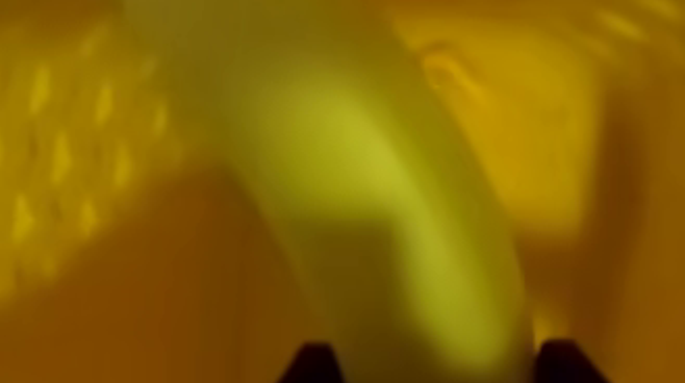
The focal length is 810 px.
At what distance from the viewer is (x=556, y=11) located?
7.58 inches

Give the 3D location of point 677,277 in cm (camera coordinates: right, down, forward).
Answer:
(7.9, 2.0, 17.9)

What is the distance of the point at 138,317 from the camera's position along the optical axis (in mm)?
217

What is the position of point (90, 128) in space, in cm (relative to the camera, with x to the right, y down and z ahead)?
(-6.2, -1.6, 19.0)

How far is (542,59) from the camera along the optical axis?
0.20 m

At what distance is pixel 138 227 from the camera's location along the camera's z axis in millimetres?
212

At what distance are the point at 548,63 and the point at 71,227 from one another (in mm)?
130

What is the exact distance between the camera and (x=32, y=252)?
0.19m

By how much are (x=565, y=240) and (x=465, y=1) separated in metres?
0.07

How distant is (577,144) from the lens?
20.6 cm

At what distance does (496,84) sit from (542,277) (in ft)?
0.17

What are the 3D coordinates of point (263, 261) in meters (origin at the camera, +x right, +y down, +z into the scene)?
(-0.023, 0.020, 0.231)

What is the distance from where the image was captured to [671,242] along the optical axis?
18.3cm

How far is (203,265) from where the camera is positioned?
22.6cm

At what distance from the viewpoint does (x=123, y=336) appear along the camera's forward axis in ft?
0.70
